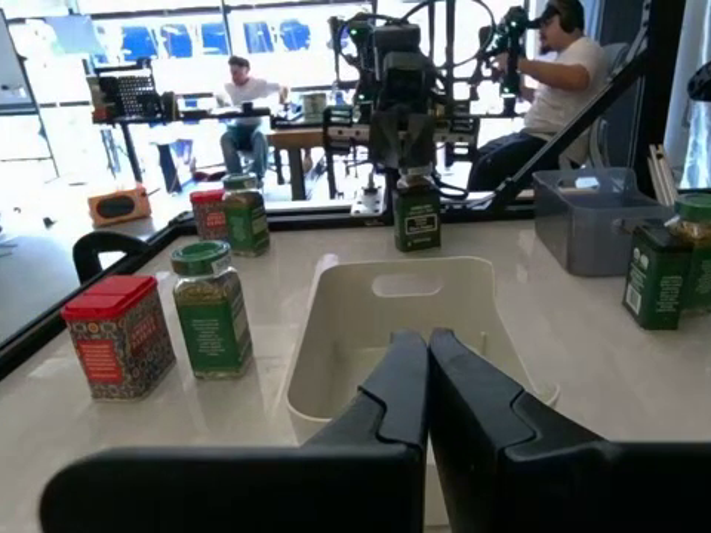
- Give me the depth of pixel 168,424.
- It's about 380 millimetres away.
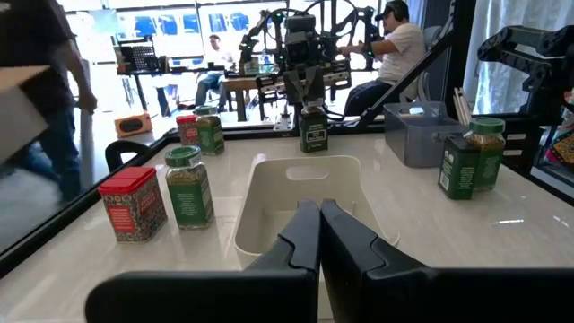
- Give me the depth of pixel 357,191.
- It's about 386 millimetres away.
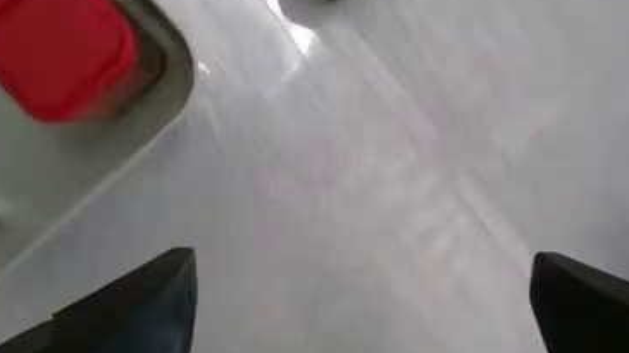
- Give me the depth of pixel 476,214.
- It's about 314 millimetres away.
